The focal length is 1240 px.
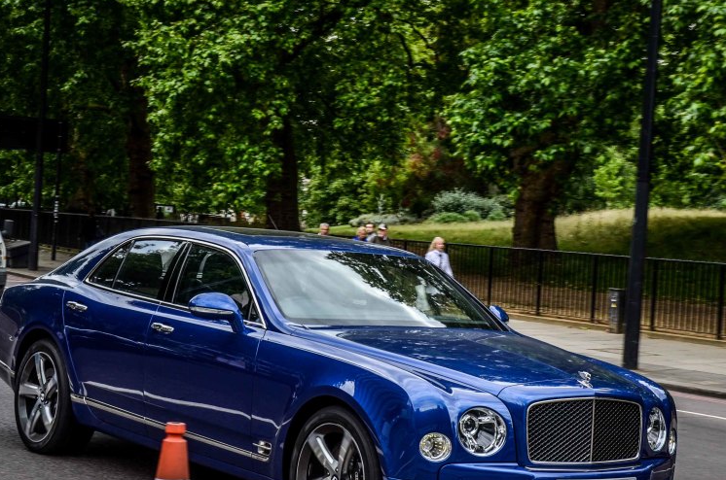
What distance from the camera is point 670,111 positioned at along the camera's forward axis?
80.1 ft

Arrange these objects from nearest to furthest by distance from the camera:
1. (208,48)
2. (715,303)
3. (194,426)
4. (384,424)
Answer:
(384,424)
(194,426)
(715,303)
(208,48)

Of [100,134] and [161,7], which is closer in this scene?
[161,7]

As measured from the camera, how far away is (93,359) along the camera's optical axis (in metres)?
7.96

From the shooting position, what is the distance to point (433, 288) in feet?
25.0

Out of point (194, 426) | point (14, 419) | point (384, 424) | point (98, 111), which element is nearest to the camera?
point (384, 424)

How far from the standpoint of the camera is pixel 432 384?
577cm

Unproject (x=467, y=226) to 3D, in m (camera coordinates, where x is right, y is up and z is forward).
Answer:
(3.82, 0.48, 45.24)

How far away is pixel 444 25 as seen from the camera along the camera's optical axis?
3380cm

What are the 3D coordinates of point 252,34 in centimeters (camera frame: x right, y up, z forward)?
(-251, 471, 2878)

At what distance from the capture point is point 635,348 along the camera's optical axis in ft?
57.0

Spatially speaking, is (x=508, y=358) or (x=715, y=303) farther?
(x=715, y=303)

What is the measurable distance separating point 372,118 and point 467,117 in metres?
6.04

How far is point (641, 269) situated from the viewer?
57.6ft

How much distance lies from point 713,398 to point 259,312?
9989 millimetres

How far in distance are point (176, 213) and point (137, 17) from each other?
20.6 metres

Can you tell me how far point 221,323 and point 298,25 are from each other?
2408cm

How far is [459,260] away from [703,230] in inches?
344

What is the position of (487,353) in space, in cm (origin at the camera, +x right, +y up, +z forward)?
(64, -58, 634)

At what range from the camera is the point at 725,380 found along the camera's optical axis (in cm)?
1693

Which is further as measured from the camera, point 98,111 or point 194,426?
point 98,111

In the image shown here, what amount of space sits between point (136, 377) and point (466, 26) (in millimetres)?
27423

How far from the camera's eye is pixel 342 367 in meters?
6.07
